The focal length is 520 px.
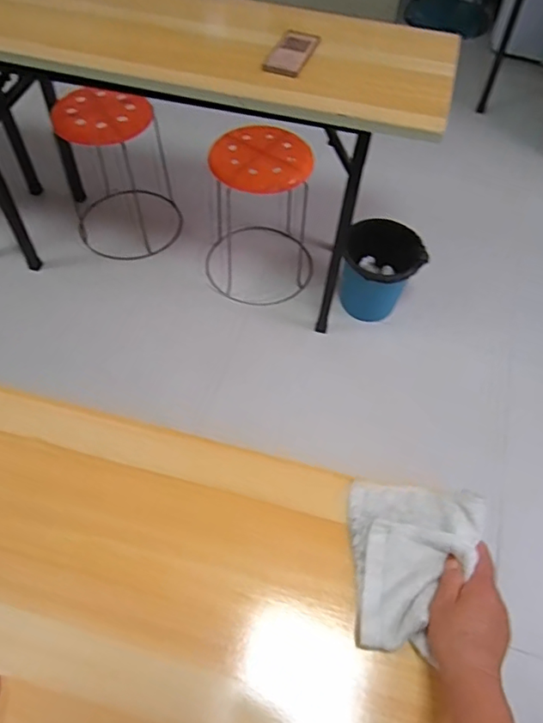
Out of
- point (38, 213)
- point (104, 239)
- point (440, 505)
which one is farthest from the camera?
point (38, 213)

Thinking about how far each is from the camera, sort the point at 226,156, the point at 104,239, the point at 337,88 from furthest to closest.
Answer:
the point at 104,239, the point at 226,156, the point at 337,88

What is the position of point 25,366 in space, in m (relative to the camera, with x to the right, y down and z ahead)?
(-0.913, 0.018, 1.936)

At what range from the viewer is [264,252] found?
71.24 inches

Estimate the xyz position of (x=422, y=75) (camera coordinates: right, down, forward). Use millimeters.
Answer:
(328, -624, 1137)

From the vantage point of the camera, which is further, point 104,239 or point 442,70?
point 104,239

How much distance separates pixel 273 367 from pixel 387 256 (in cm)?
54.2

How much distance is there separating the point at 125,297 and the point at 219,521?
58.63 inches

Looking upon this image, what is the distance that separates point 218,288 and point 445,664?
1517 mm

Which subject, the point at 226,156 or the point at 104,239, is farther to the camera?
the point at 104,239

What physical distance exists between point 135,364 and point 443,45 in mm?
1345

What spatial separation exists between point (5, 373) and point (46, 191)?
0.806 metres

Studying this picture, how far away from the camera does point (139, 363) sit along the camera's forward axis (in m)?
1.885

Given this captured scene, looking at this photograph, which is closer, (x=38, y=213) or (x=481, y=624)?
(x=481, y=624)

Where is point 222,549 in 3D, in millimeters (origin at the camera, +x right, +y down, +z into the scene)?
(-53, 203, 565)

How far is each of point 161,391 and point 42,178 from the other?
1.062 m

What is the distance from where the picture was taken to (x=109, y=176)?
2006 mm

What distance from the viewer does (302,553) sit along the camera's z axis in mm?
550

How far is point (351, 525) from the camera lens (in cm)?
54.6

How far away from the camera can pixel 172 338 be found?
1876mm

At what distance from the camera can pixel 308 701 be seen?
1.061 metres

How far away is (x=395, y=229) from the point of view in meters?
1.734

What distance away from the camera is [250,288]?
1825 millimetres
